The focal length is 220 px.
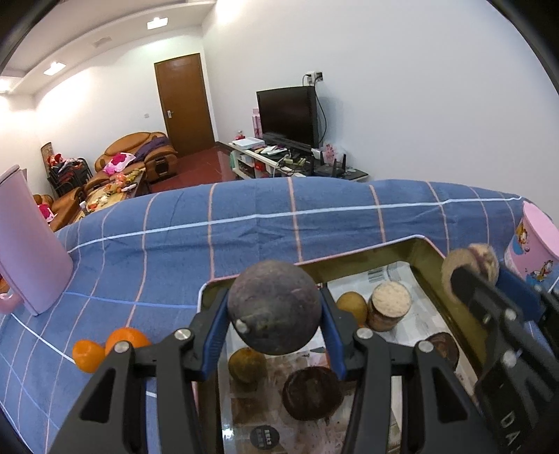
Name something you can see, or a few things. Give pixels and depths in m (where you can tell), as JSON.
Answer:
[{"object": "dark purple round fruit", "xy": [276, 300], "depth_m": 0.087}, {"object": "paper-lined tray", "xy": [425, 253], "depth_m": 0.165}, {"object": "blue checked cloth", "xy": [245, 238], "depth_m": 0.213}, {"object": "pink kettle", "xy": [28, 244]}, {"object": "yellow-brown fruit", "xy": [351, 307]}]

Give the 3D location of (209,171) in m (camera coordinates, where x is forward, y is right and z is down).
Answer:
(2.837, -0.900, -0.952)

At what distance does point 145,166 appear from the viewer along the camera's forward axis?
8.275 feet

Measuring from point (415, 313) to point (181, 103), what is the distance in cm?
442.6

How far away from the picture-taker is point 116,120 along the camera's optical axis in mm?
2630

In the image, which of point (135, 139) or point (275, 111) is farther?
point (135, 139)

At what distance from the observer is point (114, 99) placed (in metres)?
2.402

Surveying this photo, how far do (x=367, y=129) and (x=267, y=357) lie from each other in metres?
1.313

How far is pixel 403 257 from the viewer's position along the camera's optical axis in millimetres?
184

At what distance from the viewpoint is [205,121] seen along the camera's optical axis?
361.7cm

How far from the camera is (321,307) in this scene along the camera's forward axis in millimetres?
97

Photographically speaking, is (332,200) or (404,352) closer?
(404,352)

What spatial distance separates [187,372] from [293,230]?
16.9 centimetres

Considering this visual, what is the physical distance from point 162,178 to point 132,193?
1.573 metres

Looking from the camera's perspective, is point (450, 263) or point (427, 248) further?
point (427, 248)

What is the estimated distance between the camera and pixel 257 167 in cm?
186.0

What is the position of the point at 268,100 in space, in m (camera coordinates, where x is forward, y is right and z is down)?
(1.553, -0.041, -1.187)

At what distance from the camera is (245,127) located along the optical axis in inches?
101.93
